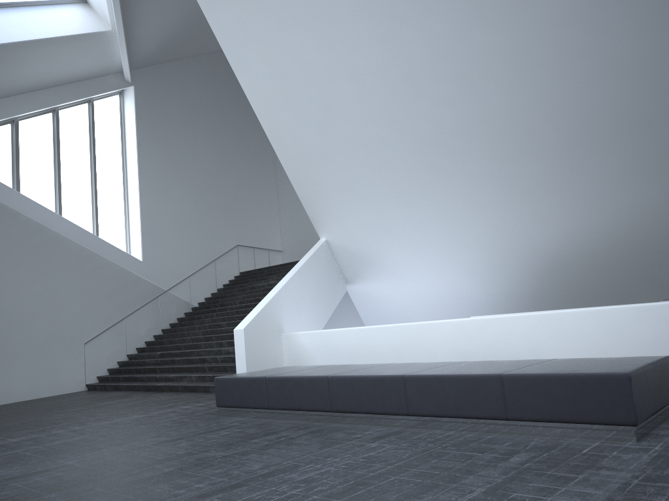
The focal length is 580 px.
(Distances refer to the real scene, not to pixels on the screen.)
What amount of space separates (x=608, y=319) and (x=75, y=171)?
15055mm

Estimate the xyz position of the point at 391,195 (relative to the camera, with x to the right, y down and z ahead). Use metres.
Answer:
(1.33, -1.30, 13.68)

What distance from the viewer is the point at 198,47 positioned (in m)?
21.8

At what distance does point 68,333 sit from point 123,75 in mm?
8539

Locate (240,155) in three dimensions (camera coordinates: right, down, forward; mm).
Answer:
(-3920, -3974, 24224)

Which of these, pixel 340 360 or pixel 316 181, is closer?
pixel 340 360

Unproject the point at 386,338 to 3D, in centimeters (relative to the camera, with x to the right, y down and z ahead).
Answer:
(101, 171, 1122)

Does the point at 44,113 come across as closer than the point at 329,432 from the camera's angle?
No

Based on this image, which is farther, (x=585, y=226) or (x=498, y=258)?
(x=498, y=258)

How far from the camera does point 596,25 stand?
7982mm

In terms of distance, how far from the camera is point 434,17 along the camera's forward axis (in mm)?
9232

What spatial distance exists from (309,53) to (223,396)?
676cm

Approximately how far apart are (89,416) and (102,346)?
710 cm

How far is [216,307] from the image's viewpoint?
19233 mm

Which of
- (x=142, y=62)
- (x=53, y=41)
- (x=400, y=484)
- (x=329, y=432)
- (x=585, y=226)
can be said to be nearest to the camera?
(x=400, y=484)

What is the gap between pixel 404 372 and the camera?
6.59m

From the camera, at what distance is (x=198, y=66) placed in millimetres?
22423

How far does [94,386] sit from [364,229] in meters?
8.40

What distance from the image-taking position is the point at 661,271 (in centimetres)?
1105

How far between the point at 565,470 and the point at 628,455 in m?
0.63

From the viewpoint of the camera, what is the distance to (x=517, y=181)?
1115 centimetres

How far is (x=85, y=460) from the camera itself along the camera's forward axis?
6078mm

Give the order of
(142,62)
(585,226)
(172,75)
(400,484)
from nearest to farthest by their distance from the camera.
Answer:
(400,484) → (585,226) → (142,62) → (172,75)
